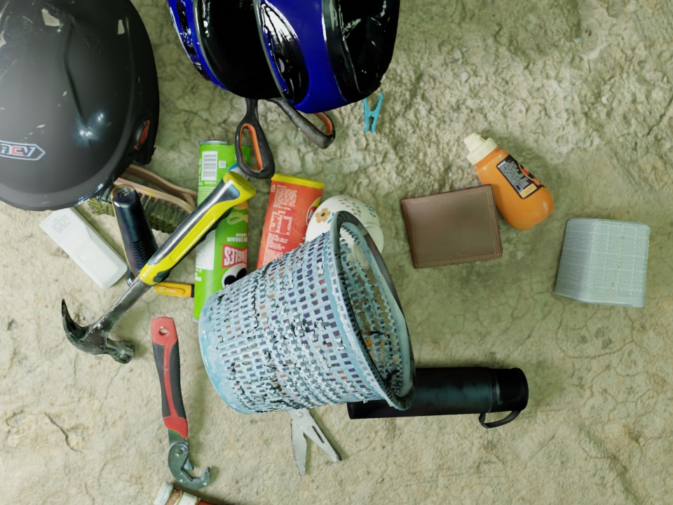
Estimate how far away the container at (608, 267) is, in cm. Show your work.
Opposite edges: (559, 257), (647, 265)
True size across the line of sight ≈ 11.9 cm
Size in the image = √((647 − 559)² + (265 − 257)²) = 88 px
Focal length ≈ 640 px
Distance from the camera = focal length × true size ÷ size in the image = 640 × 11.9 ÷ 88 = 86.5 cm
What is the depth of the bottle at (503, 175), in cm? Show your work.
Opposite edges: (472, 132), (539, 223)
True size across the line of sight ≈ 15.1 cm
Size in the image = √((539 − 472)² + (223 − 132)²) = 113 px
Distance from the camera = focal length × true size ÷ size in the image = 640 × 15.1 ÷ 113 = 85.5 cm
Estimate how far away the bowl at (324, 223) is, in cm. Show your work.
Opposite edges: (305, 233), (383, 233)
True size across the line of sight ≈ 10.1 cm
Size in the image = 383 − 305 = 78 px
Distance from the camera = focal length × true size ÷ size in the image = 640 × 10.1 ÷ 78 = 82.9 cm
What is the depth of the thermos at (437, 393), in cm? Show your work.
Opposite edges: (347, 404), (521, 410)
True size across the line of sight ≈ 24.3 cm
Size in the image = √((521 − 347)² + (410 − 404)²) = 174 px
Distance from the camera = focal length × true size ÷ size in the image = 640 × 24.3 ÷ 174 = 89.4 cm
